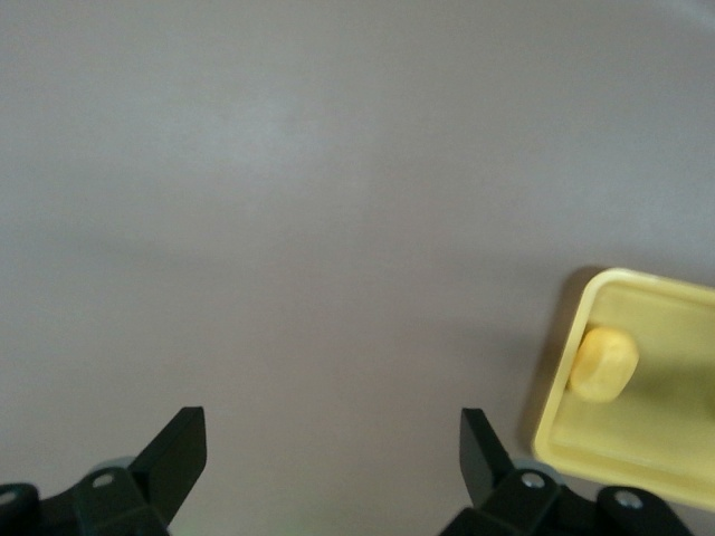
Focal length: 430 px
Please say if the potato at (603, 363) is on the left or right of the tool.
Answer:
right
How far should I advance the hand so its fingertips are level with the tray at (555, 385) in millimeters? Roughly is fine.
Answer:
356
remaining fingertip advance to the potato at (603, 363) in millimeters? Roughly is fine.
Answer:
329
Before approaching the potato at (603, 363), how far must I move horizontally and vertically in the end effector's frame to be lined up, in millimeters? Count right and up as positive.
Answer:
291, -72
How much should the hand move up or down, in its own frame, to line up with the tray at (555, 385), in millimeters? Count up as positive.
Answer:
-108
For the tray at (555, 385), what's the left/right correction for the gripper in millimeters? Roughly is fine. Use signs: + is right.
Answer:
249
